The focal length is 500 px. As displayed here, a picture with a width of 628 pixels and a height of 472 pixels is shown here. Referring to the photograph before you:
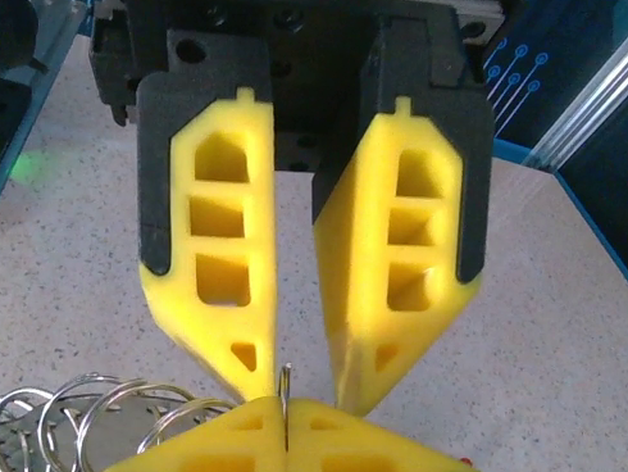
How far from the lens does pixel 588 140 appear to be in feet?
2.671

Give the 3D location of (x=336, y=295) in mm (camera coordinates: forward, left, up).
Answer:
(117, -5, -14)

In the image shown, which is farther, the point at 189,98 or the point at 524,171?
the point at 524,171

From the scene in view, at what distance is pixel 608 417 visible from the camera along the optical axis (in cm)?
46.5

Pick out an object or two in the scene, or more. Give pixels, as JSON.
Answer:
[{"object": "thin silver keyring", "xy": [285, 386]}]

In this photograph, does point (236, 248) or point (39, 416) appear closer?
point (236, 248)

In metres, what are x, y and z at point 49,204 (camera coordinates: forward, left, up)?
(0.374, 0.205, 0.024)

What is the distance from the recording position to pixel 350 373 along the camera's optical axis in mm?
103

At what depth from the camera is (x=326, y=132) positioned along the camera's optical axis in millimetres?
142

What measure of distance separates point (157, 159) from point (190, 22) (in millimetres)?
31

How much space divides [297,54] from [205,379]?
10.39 inches

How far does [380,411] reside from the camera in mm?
369

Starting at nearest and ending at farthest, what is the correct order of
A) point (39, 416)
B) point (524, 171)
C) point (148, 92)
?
point (148, 92)
point (39, 416)
point (524, 171)

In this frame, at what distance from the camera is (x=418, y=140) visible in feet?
0.343

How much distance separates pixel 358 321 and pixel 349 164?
3.6 centimetres

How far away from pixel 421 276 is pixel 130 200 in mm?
353

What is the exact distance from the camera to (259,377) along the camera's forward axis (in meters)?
0.096

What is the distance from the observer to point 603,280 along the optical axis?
63.6 cm
